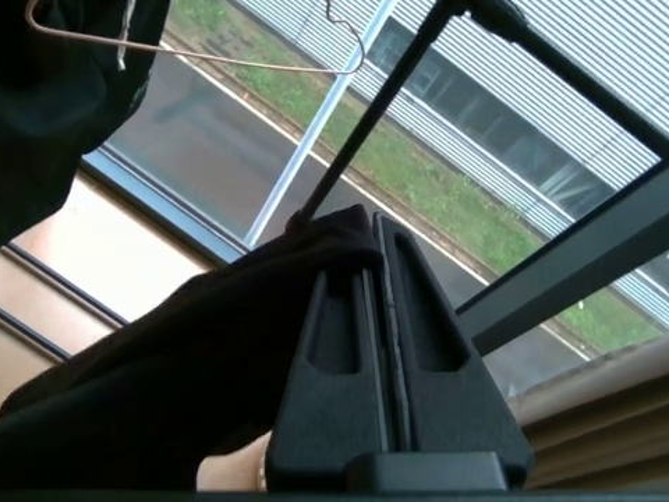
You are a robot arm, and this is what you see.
Q1. What's the depth of the point at (286, 45) in this frame in centimetres? Roughly is fine. Leave out the unit.
A1. 107

Q2. Camera distance of the point at (559, 102) in centimetres? Roughly is fine. Leave out the unit.
A2. 86

Q3. please estimate depth for the point at (579, 289)
(Unit: centimetres) Roughly is fine. Leave out the unit.
A3. 94

Q4. Work out how far the point at (353, 98) is from the point at (286, 45). (Unit: centimetres) Roughly is fine. Leave out the unit.
A4. 20

